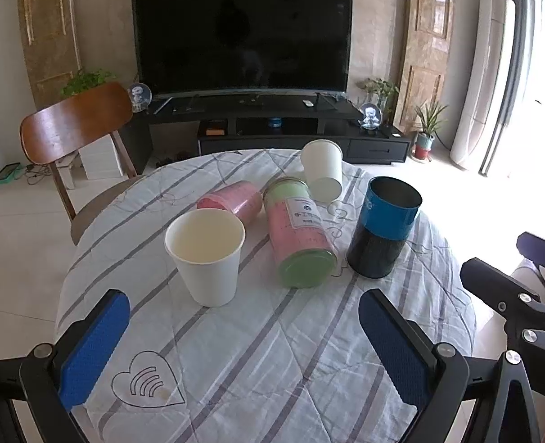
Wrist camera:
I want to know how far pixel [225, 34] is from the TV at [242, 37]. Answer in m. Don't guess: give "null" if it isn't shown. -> roughly 0.111m
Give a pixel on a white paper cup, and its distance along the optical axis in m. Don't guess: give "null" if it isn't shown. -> [323, 169], 0.418m
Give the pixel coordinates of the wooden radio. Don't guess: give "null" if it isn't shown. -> null
